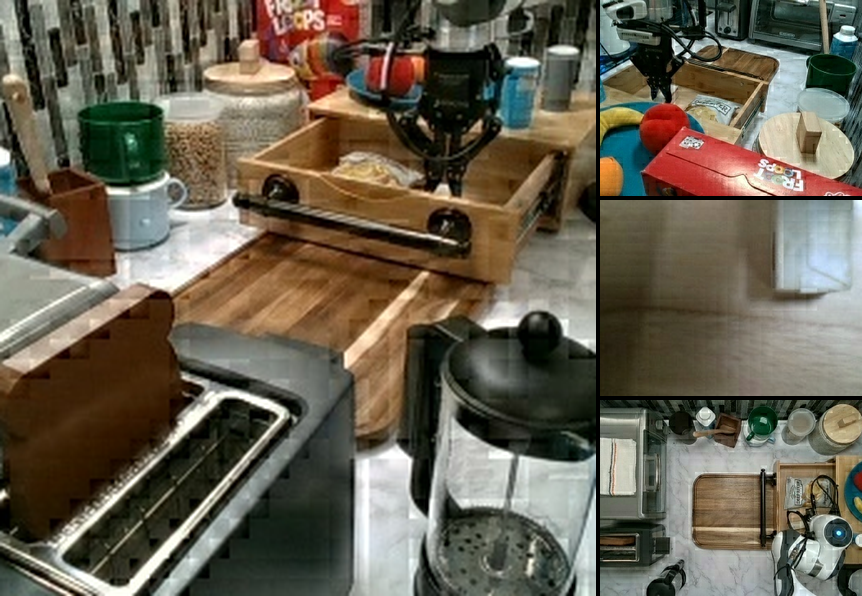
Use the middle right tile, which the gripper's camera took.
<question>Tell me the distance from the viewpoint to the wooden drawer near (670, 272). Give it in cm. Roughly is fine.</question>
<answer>It's roughly 21 centimeters from the lens.</answer>
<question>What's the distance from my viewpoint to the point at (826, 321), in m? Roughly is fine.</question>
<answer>That's 0.21 meters.</answer>
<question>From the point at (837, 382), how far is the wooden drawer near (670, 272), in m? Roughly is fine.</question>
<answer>Somewhere around 0.10 meters.</answer>
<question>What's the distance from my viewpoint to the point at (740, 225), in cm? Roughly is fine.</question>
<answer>Roughly 21 centimeters from the viewpoint.</answer>
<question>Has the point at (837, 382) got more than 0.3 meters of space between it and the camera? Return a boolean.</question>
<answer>false</answer>
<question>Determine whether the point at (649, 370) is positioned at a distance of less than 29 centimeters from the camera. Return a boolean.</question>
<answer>true</answer>
